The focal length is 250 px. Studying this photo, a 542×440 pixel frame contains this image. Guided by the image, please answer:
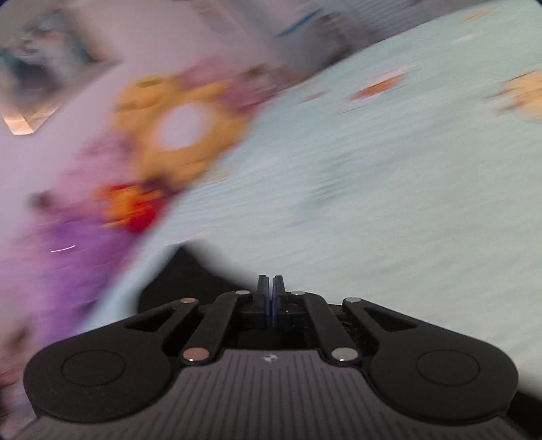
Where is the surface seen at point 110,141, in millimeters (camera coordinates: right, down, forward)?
(-738, -368, 937)

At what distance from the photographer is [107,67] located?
3.261 ft

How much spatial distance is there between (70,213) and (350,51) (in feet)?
6.665

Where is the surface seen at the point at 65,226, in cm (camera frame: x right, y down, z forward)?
(-84.6, 1.9, 77.0)

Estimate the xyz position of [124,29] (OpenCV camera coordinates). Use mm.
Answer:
(-930, -1209, 1017)

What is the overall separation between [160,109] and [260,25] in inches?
56.38

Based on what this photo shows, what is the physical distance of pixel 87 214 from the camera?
33.19 inches

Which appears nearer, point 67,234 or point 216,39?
point 67,234

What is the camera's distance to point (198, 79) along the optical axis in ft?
3.892

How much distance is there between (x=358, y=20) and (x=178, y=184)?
1.638 meters

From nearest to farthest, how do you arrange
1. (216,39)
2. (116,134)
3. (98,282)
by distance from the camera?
(98,282), (116,134), (216,39)

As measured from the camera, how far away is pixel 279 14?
146.7cm

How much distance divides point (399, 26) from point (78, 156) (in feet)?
6.743

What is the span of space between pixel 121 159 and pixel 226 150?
50.5 centimetres

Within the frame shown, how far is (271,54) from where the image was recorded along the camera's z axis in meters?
1.738

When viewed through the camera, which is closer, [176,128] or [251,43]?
[176,128]

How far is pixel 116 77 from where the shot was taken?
40.87 inches

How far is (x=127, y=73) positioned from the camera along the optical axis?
1078 millimetres

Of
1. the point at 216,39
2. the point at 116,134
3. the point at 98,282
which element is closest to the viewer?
the point at 98,282

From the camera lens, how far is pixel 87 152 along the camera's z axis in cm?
87.7

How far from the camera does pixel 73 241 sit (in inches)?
30.23

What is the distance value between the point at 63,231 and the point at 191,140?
0.660m
